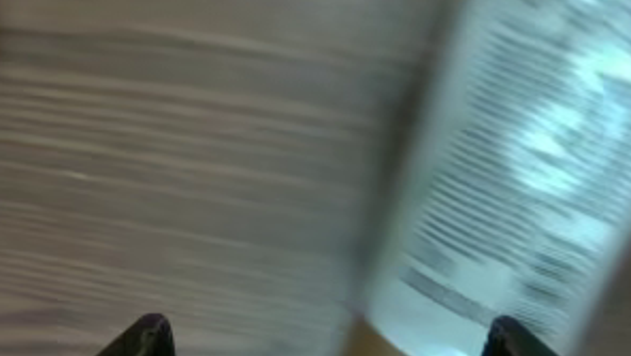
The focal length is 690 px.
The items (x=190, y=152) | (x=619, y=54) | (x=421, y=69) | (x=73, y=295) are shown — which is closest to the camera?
(x=619, y=54)

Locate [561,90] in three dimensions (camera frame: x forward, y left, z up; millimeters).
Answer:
(141, -51, 18)

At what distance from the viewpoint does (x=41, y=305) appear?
0.757 ft

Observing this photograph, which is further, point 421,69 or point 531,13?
point 421,69

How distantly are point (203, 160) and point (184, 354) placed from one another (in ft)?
0.21

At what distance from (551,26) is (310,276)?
0.10 m

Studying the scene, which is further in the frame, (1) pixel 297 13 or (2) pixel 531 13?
(1) pixel 297 13

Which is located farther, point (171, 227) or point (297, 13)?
point (171, 227)

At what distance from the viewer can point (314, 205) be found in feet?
0.66

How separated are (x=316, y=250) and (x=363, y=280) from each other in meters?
0.02

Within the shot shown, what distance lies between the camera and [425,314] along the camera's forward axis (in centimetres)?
15.6

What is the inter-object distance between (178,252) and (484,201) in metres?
0.10

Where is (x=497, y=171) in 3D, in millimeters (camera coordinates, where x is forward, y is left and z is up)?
(146, -38, 2)

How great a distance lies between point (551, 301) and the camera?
0.15 metres

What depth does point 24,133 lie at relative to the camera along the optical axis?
21.3cm

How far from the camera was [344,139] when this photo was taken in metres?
0.19

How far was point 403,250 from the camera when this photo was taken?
0.16 metres

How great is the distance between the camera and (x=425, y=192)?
0.15 meters

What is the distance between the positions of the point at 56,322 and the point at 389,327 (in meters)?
0.12

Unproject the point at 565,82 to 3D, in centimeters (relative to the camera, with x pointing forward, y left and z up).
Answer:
(14.0, -5.2, 2.0)

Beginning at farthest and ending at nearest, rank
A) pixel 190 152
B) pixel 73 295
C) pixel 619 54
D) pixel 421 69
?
pixel 73 295
pixel 190 152
pixel 421 69
pixel 619 54

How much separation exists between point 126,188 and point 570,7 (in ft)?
0.45

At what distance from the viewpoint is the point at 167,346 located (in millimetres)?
96
